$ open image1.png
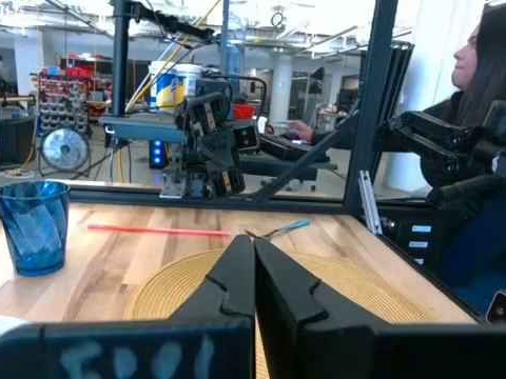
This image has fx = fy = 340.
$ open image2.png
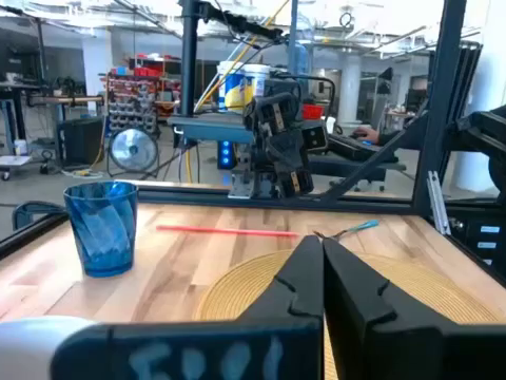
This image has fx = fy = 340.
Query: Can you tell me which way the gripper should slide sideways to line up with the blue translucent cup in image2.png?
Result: left
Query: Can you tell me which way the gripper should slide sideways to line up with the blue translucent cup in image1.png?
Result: left
